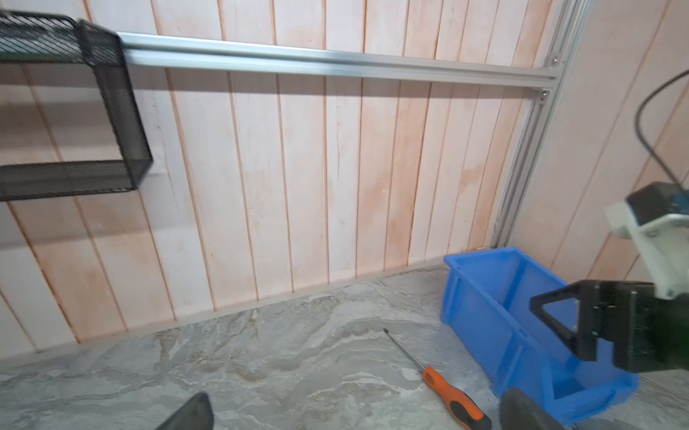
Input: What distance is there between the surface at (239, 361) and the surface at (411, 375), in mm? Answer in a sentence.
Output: A string stretched from the surface at (239, 361) to the surface at (411, 375) would measure 255 mm.
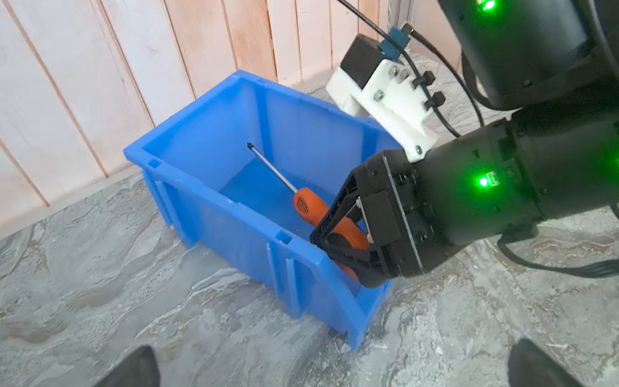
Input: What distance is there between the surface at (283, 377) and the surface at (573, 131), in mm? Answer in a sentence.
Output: A string stretched from the surface at (283, 377) to the surface at (573, 131) would measure 267 mm.
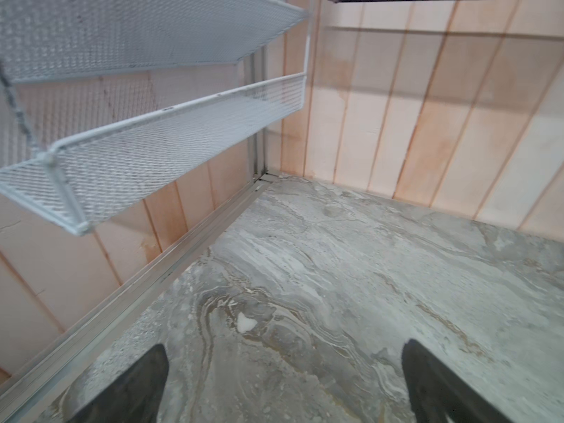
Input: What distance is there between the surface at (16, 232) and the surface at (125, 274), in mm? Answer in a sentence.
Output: A string stretched from the surface at (16, 232) to the surface at (125, 274) would measure 128 mm.
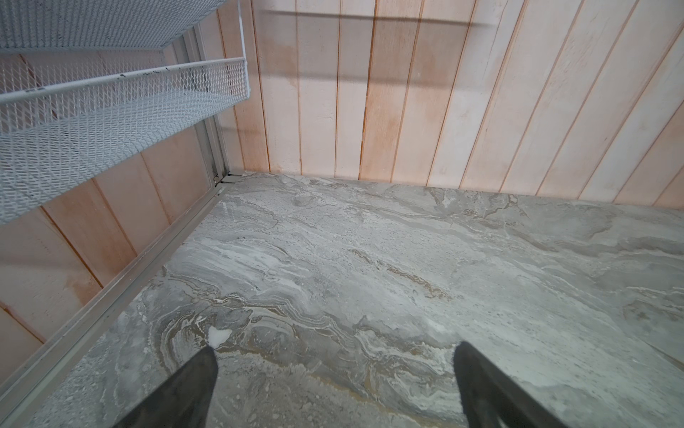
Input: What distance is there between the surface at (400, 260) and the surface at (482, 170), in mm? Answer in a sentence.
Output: A string stretched from the surface at (400, 260) to the surface at (482, 170) would measure 296 mm.
